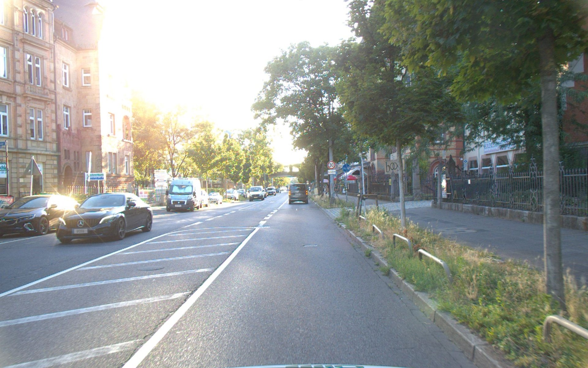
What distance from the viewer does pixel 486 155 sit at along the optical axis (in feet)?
150

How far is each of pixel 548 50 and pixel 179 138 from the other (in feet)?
212

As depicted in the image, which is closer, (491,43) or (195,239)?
(491,43)

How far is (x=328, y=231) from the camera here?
17.0m

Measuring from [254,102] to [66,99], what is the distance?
16431 millimetres

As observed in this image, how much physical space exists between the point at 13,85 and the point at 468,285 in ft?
125

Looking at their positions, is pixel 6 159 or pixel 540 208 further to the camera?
pixel 6 159

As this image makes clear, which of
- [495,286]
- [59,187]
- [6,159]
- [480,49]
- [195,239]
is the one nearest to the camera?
[480,49]

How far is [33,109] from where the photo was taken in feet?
123

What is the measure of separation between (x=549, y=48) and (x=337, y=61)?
7.29 m

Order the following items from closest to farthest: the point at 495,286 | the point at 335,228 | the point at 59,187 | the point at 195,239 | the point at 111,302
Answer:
the point at 495,286 < the point at 111,302 < the point at 195,239 < the point at 335,228 < the point at 59,187

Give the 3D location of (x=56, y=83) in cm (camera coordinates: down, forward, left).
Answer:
(-755, 4030, 1975)

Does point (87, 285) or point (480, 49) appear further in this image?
point (87, 285)

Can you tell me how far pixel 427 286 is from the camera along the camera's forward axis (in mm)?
6751

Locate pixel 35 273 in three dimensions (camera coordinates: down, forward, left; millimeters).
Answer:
(1662, 9325, 4964)

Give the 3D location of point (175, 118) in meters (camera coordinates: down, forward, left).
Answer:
(-7.85, 65.67, 16.39)

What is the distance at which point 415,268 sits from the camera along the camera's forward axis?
24.3ft

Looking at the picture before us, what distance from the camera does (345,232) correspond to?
1621 cm

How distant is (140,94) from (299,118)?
1364 inches

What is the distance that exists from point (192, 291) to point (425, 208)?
19143mm

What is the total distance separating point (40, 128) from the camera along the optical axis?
38611 millimetres

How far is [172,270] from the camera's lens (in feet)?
30.3

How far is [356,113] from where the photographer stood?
11.6m
